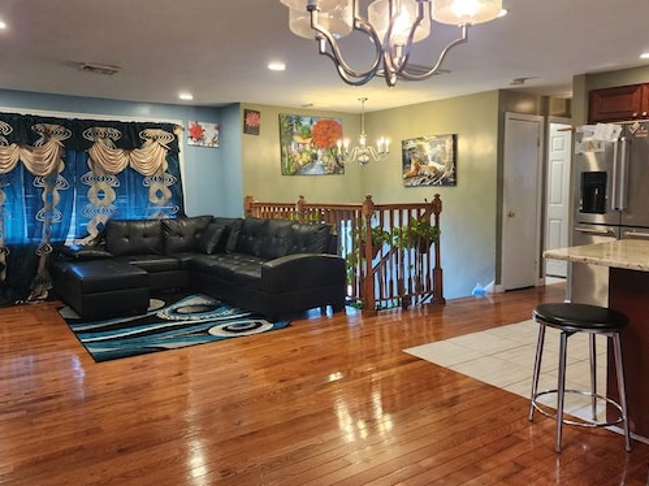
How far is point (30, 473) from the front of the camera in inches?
92.2

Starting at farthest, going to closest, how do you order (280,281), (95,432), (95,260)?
(95,260) → (280,281) → (95,432)

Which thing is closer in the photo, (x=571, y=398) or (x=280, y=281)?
(x=571, y=398)

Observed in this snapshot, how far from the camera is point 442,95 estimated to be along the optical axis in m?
6.10

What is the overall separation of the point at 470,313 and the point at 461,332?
67 cm

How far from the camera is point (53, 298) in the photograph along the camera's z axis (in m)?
5.96

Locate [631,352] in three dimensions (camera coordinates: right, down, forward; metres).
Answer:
(1.51, 0.54, 2.42)

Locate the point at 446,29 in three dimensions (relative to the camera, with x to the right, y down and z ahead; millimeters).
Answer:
(860, -1504, 3444)

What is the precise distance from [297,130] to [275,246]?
2.18m

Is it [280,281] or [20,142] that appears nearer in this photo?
[280,281]

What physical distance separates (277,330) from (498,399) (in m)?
2.05

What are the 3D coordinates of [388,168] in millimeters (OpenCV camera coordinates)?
(941, -1100, 7318)

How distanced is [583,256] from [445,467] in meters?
1.13

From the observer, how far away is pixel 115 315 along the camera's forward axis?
4934 mm

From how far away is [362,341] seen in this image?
13.3 ft

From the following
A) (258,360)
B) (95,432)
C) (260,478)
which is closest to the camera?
(260,478)

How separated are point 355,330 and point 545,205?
11.3ft

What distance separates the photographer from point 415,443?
2469mm

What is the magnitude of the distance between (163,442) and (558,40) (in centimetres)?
373

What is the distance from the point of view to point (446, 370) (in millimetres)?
3380

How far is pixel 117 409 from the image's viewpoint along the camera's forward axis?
296 cm

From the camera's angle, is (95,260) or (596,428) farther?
(95,260)

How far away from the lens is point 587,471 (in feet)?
7.18
